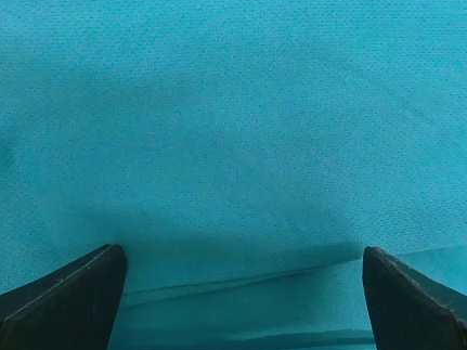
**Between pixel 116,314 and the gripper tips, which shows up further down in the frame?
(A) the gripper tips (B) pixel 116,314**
B

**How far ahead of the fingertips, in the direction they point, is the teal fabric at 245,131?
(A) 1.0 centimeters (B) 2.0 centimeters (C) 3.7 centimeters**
C

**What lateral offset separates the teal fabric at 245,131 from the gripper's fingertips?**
Right: 0.1 centimeters.

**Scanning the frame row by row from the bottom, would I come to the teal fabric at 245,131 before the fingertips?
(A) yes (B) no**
B

